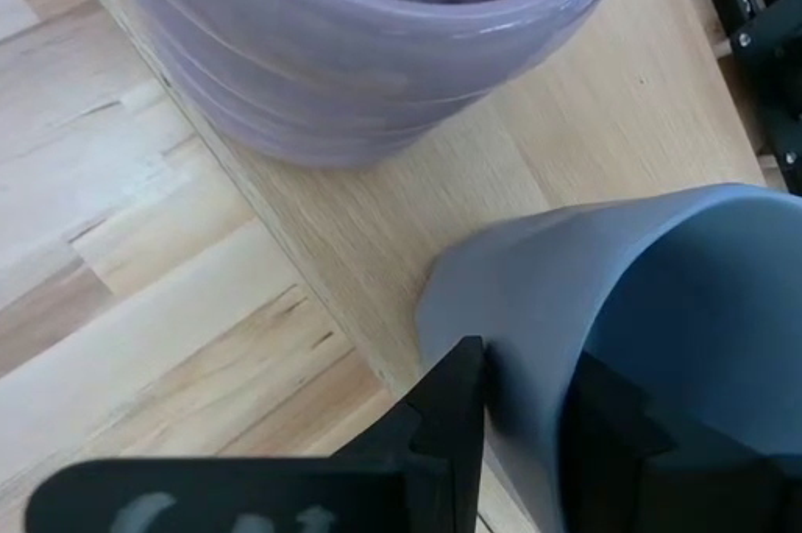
### Say how far the tool tip is from the glossy purple mug @ (323, 69). Say it as you would aloud.
Seven centimetres

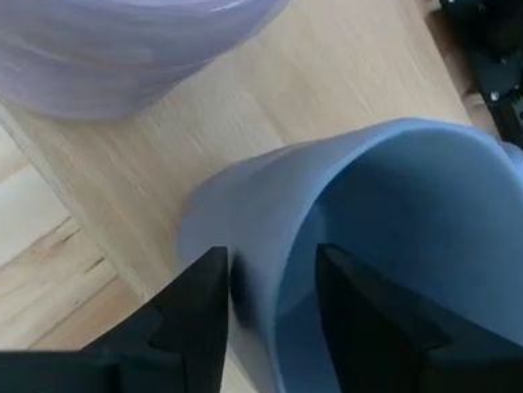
### Say how far the tool tip is from the glossy purple mug @ (84, 21). Say it as you would aloud.
Seven centimetres

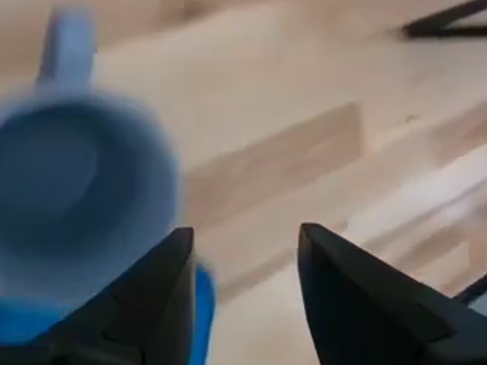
### Say how far the tool tip is from the grey-blue mug @ (67, 177). Say it as you would aloud.
Nineteen centimetres

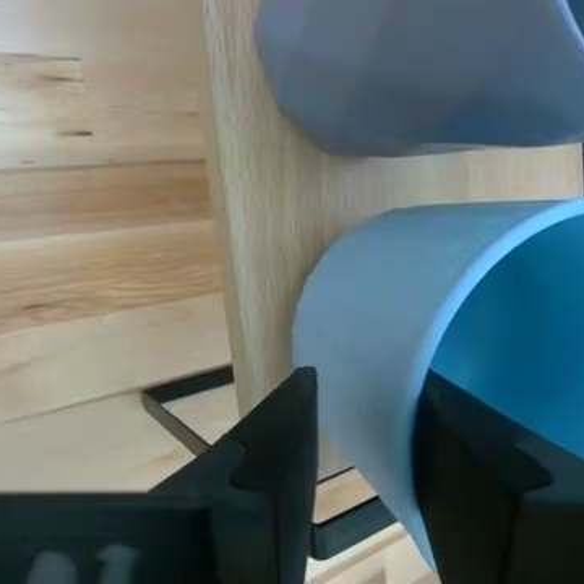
### Say how far the tool tip is from the mug @ (403, 75). Say it as you would aloud.
Seven centimetres

